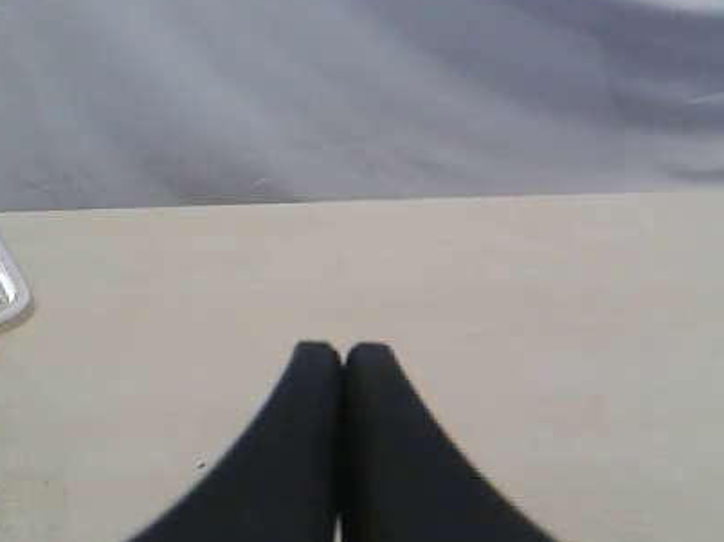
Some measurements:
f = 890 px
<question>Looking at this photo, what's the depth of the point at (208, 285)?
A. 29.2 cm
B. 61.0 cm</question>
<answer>B. 61.0 cm</answer>
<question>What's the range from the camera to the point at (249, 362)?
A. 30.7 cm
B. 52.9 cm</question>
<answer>B. 52.9 cm</answer>
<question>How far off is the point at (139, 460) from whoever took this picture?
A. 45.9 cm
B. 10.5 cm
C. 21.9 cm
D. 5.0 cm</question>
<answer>A. 45.9 cm</answer>
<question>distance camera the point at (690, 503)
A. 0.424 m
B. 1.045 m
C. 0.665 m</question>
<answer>A. 0.424 m</answer>
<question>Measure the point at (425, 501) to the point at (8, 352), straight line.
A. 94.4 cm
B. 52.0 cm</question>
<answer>B. 52.0 cm</answer>
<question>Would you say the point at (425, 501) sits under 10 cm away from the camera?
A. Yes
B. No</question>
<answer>A. Yes</answer>
